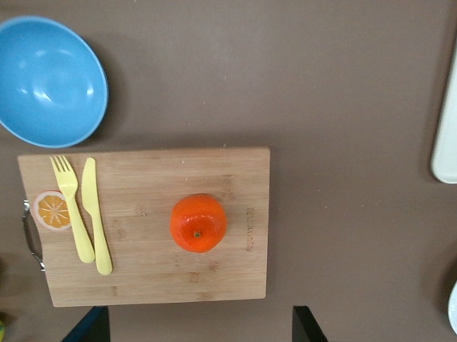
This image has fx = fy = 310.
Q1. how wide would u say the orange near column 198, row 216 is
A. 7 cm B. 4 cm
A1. A.

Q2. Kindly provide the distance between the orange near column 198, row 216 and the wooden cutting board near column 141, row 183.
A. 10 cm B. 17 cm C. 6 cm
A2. A.

